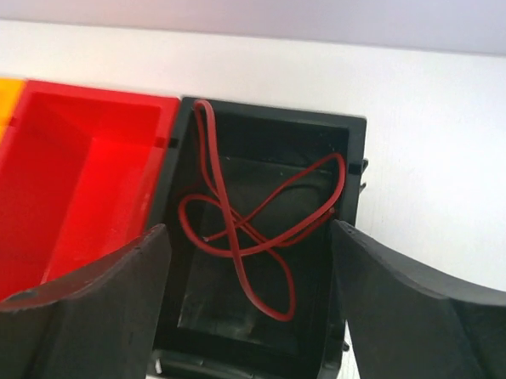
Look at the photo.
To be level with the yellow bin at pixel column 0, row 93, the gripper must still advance 12.7 cm.
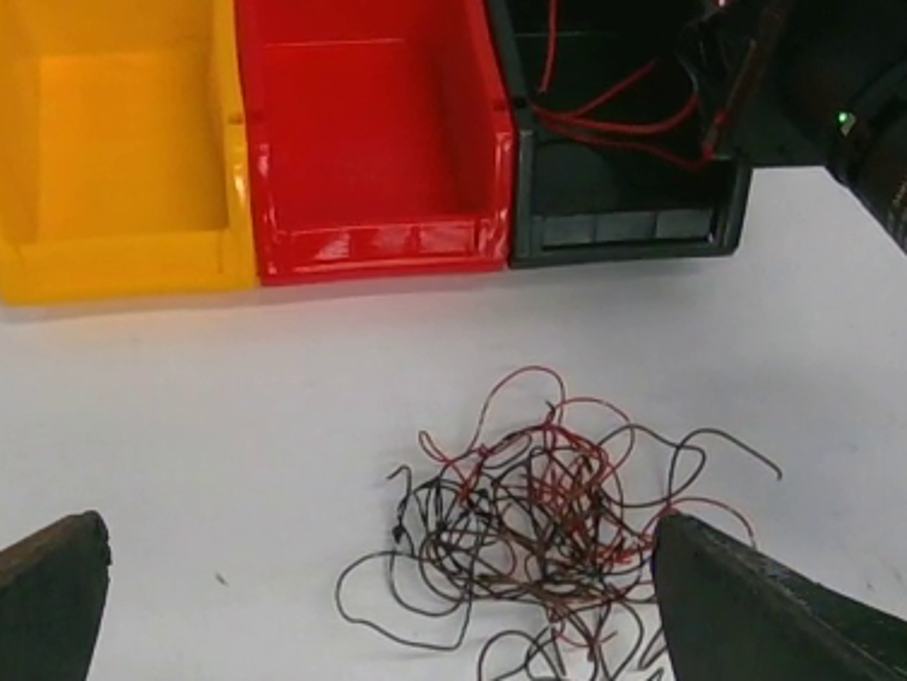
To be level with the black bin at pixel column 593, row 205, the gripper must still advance 31.4 cm.
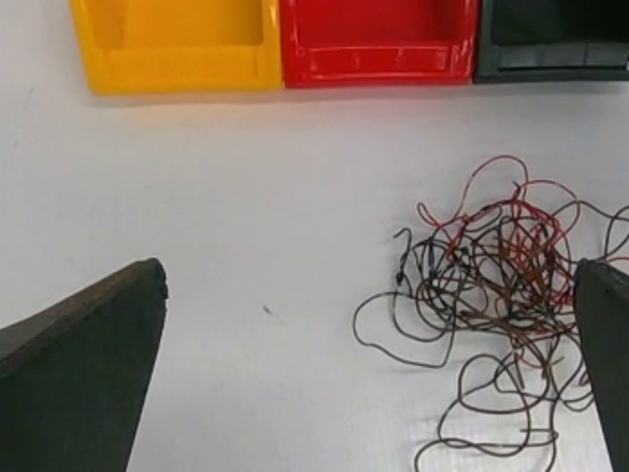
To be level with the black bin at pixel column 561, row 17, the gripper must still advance 33.7 cm.
